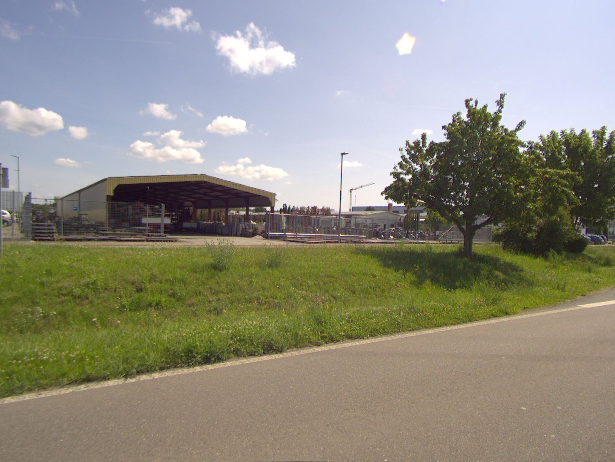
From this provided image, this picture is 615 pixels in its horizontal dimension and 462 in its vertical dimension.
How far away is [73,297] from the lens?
6.57 meters

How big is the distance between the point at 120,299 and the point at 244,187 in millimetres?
27947

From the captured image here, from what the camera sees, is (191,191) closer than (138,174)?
No

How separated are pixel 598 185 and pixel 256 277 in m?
21.7

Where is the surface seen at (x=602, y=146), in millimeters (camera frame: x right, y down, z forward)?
(16572, -4561, 21674)

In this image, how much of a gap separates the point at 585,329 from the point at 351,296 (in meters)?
4.25

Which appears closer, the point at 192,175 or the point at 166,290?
the point at 166,290

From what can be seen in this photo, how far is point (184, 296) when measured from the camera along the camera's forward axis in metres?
7.39

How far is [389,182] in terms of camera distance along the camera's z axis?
565 inches

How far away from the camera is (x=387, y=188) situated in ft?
51.8

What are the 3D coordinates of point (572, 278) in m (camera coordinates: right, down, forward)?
(8.96, 1.56, 13.03)

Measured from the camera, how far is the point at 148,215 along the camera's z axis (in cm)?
3023

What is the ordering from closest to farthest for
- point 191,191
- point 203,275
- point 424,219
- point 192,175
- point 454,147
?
point 203,275 < point 454,147 < point 192,175 < point 191,191 < point 424,219

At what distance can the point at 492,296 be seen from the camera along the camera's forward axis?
27.5 feet

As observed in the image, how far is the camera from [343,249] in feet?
43.6

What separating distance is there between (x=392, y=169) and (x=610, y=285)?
7.94m

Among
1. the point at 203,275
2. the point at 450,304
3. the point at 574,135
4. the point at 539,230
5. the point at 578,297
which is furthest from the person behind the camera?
the point at 574,135

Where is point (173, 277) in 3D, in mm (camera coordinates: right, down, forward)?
(-2782, 928, 7781)

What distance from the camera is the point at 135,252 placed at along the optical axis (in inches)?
362

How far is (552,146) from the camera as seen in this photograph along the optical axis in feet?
75.4

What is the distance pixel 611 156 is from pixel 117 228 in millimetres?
29117

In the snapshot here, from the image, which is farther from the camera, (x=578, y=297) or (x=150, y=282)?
(x=578, y=297)

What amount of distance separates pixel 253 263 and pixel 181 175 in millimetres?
23490
